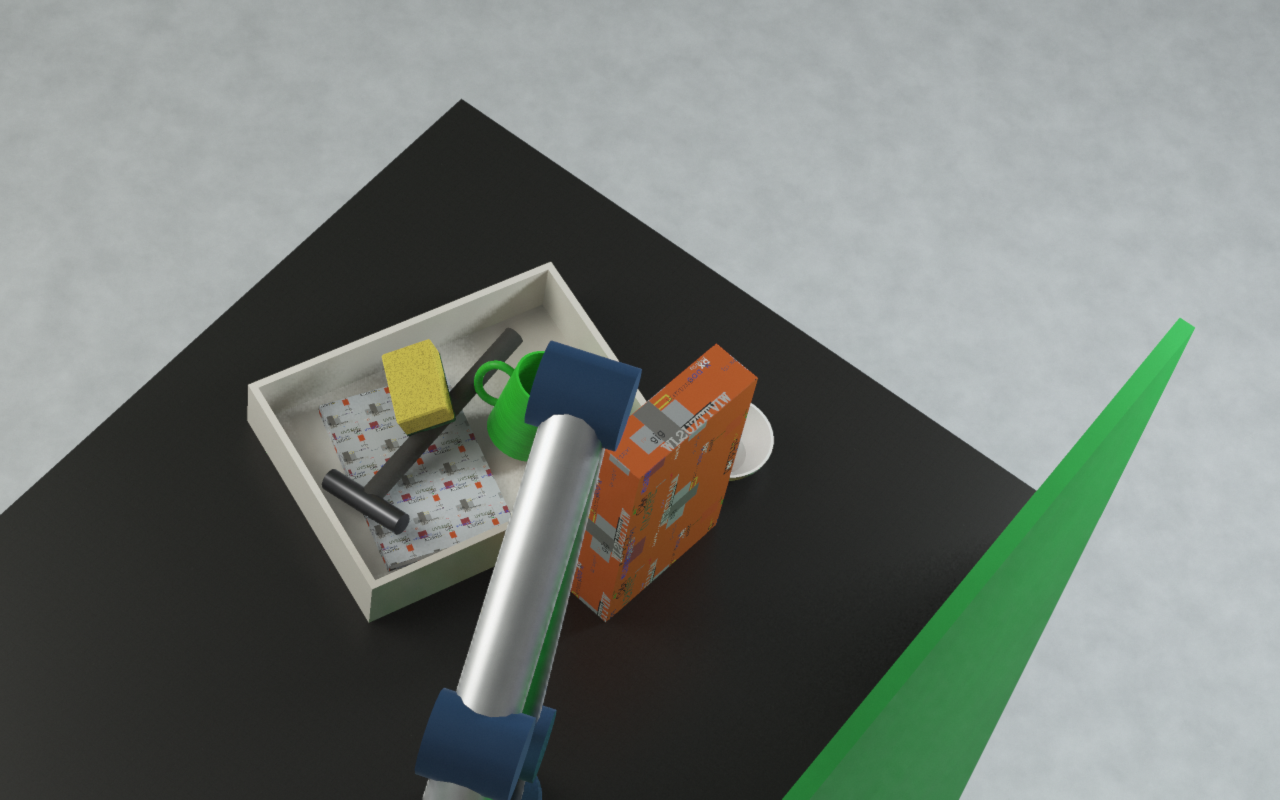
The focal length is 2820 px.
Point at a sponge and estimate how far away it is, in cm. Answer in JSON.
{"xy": [418, 387], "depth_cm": 321.0}
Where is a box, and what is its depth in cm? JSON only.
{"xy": [663, 481], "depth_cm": 300.4}
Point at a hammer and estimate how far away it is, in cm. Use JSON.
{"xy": [412, 449], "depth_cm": 322.0}
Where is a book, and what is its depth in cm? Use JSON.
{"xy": [429, 490], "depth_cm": 323.5}
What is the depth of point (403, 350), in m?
3.234
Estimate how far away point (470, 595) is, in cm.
318.5
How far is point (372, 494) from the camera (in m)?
3.193
